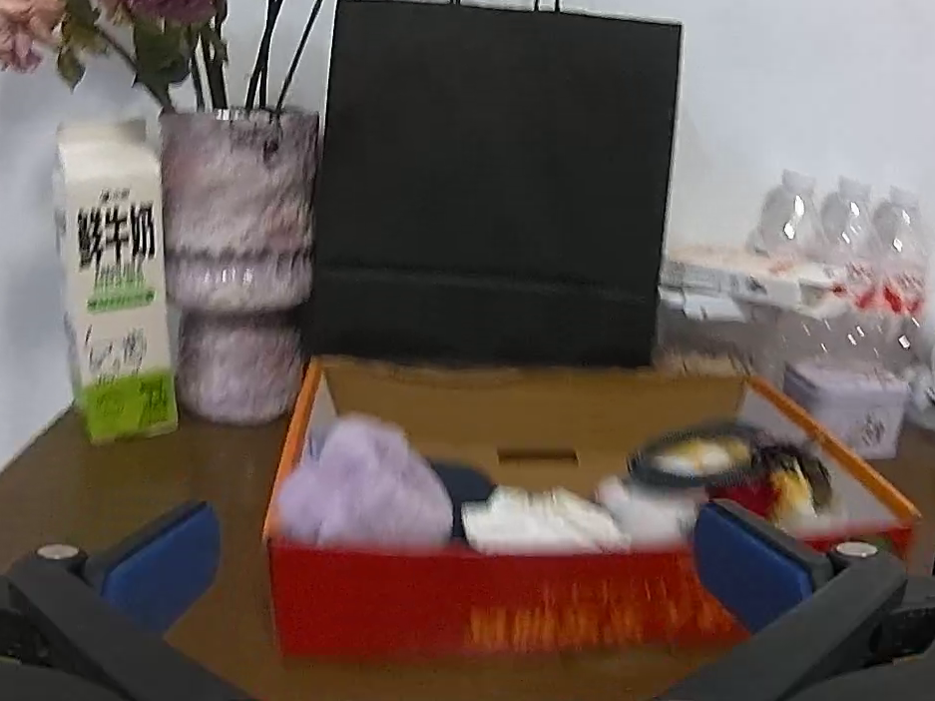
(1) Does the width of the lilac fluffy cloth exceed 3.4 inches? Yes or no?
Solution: No.
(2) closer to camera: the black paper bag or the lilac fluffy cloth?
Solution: The lilac fluffy cloth.
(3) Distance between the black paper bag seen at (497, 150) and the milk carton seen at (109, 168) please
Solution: 10.8 inches.
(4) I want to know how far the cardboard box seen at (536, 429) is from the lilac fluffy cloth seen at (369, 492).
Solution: 10.0 inches.
